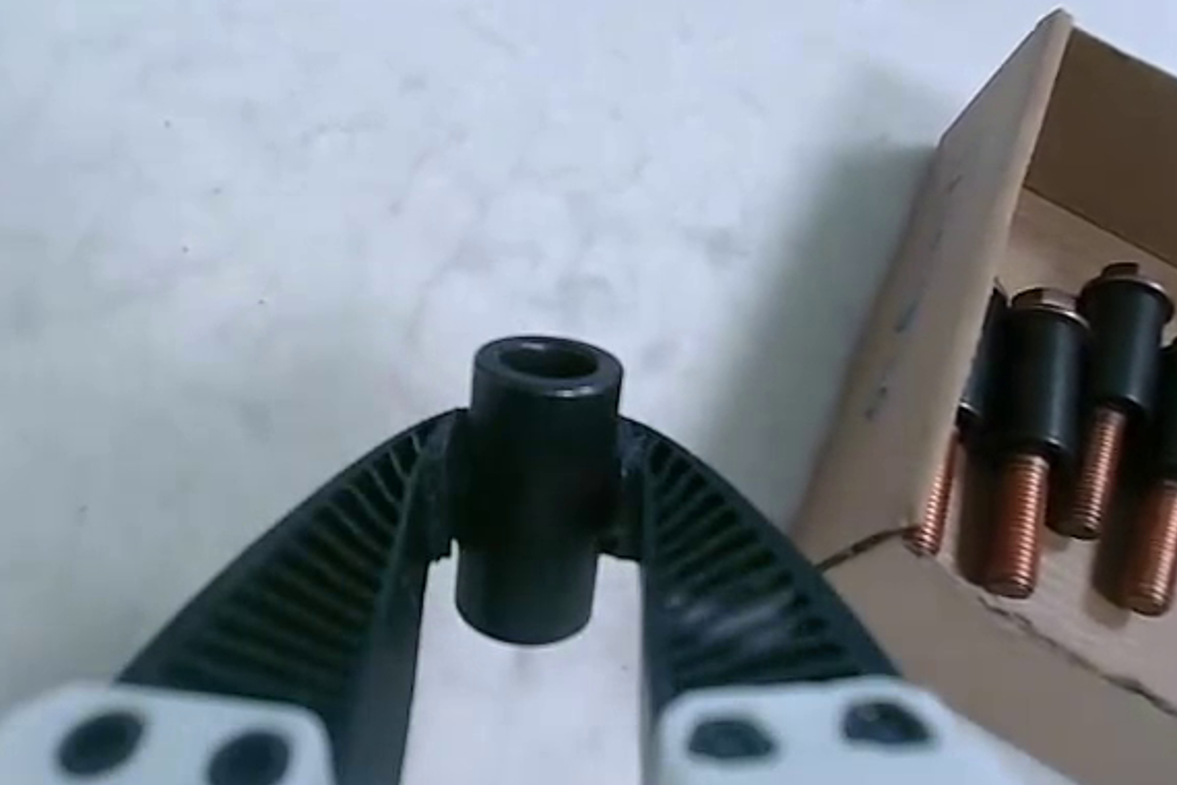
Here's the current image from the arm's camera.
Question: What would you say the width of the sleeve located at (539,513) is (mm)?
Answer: 20 mm

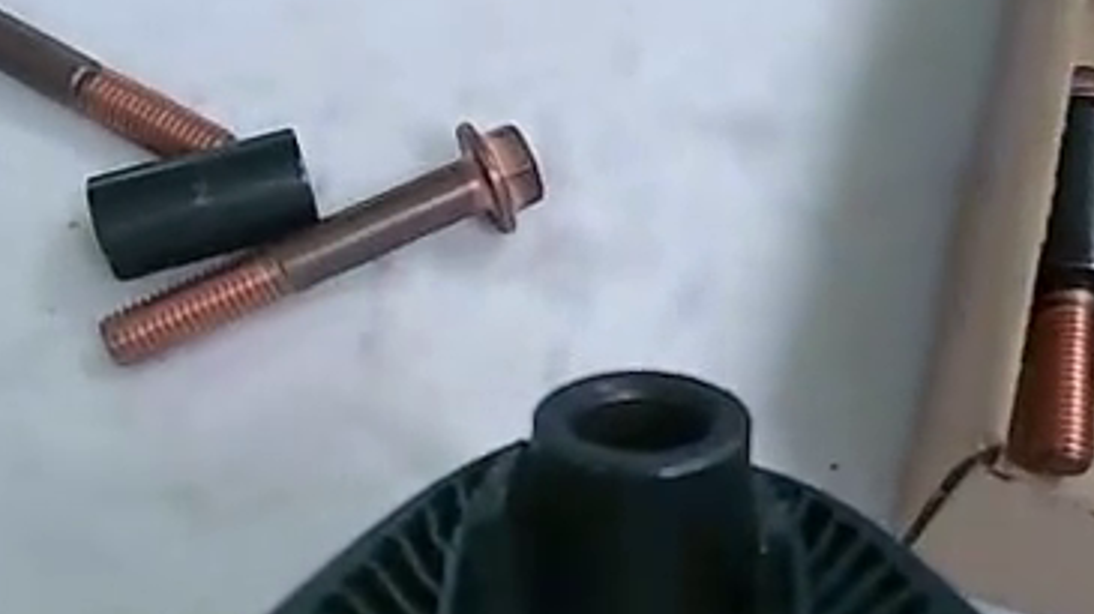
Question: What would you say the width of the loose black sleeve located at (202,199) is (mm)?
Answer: 17 mm

